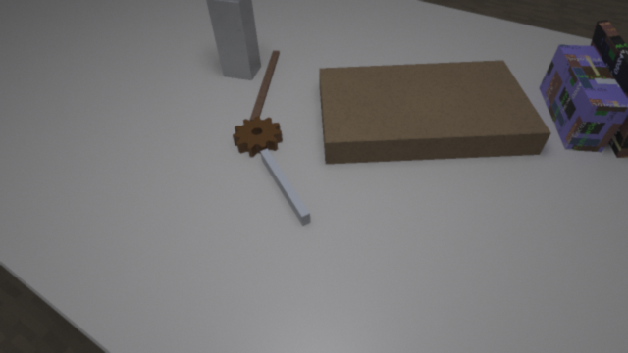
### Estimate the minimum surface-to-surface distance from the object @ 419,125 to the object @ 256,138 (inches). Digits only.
2

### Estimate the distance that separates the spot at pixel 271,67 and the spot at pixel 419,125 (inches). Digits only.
10

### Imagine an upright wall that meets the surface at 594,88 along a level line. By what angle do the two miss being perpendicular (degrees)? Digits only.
0

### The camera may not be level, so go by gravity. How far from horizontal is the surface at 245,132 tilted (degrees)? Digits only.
0

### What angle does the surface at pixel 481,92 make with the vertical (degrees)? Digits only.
90

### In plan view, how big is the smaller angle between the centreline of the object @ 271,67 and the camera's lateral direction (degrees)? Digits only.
84

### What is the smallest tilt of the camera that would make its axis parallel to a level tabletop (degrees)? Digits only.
48

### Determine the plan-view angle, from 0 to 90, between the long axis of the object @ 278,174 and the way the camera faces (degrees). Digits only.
26

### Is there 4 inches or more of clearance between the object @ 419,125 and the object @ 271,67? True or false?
False.

